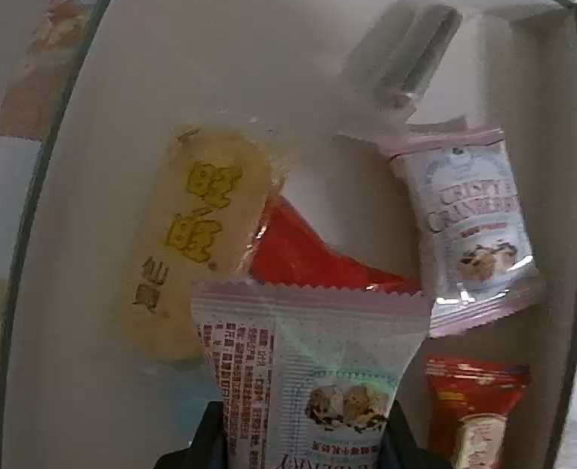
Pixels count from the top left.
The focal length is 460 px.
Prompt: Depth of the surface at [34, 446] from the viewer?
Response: 0.161m

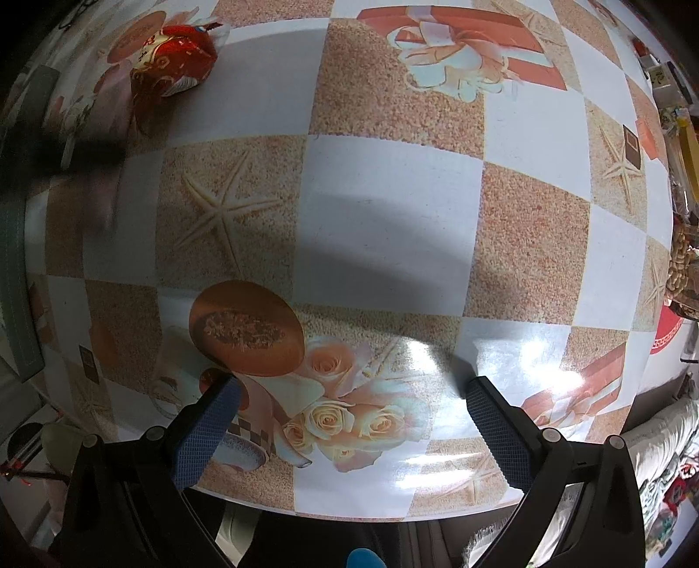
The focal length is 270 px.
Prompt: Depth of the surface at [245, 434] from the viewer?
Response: 0.129m

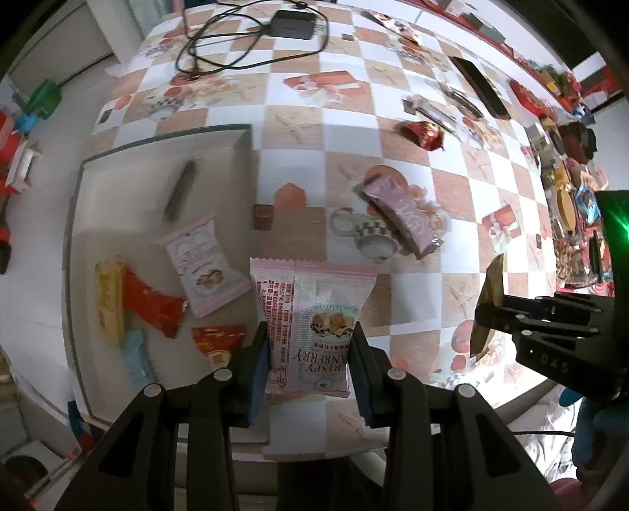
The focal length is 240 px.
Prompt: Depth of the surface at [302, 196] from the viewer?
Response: 0.227m

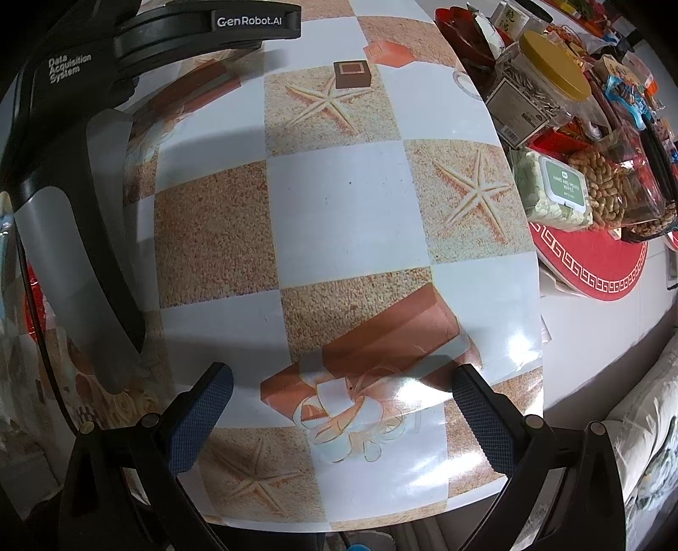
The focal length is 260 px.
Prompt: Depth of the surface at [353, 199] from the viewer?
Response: 0.107m

